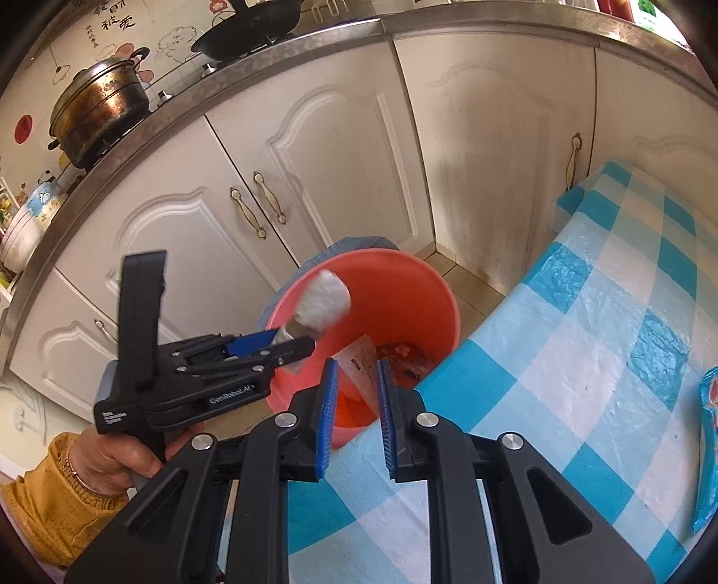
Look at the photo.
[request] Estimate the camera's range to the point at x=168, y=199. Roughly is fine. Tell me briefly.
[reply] Looking through the camera, the point at x=168, y=199 is about 38 centimeters away.
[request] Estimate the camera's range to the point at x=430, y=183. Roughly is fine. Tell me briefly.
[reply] Looking through the camera, the point at x=430, y=183 is about 69 centimeters away.
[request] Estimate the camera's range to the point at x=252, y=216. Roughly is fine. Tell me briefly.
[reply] Looking through the camera, the point at x=252, y=216 is about 49 centimeters away.
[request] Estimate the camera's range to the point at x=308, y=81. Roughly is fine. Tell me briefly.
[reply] Looking through the camera, the point at x=308, y=81 is about 39 centimeters away.
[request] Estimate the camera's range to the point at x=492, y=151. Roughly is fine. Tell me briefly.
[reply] Looking through the camera, the point at x=492, y=151 is about 44 centimeters away.
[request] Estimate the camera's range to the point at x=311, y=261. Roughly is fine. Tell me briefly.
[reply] Looking through the camera, the point at x=311, y=261 is about 39 centimeters away.
